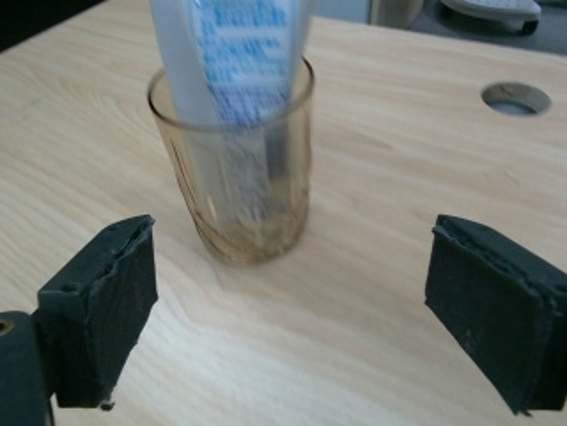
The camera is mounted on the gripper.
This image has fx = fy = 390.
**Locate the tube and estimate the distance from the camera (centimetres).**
233,54, 16.0 centimeters

